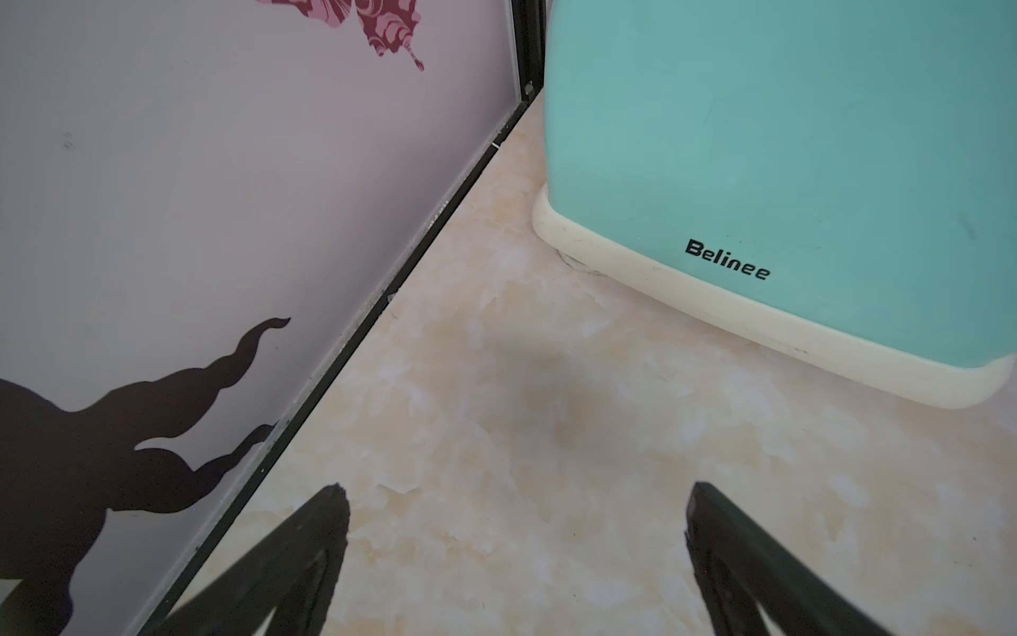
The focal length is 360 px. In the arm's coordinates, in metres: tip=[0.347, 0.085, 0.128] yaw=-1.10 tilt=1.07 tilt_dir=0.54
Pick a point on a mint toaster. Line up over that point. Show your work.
Mint toaster: at (782, 147)
Where the gripper would land: (536, 539)
Offset right in the image ~ 0.105 m
Offset up in the image ~ 0.108 m
Image right, in the arm's axes = (cos(yaw), sin(yaw)) = (cos(-1.10), sin(-1.10)) = (0.454, -0.891)
Image up, in the arm's axes = (-sin(yaw), cos(yaw)) = (0.891, 0.454)
Move = offset right * image right + offset up * image up = 0.105 * (0.454, -0.891) + 0.108 * (0.891, 0.454) = (0.144, -0.045) m
New position = tip + move = (0.347, 0.085) + (0.144, -0.045) = (0.491, 0.040) m
Length of the move = sqrt(0.144**2 + (-0.045)**2) = 0.151 m
Already lined up (within 0.02 m)? 0.151 >= 0.02, so no
